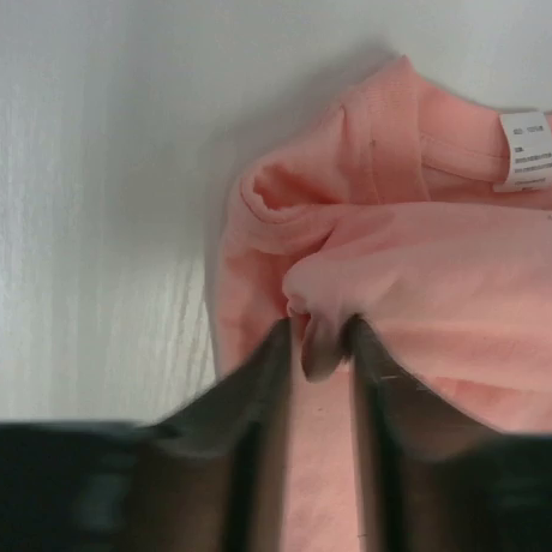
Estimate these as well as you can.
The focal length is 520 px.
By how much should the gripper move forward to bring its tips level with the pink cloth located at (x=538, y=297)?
1.2 cm
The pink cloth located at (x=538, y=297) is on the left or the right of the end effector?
right
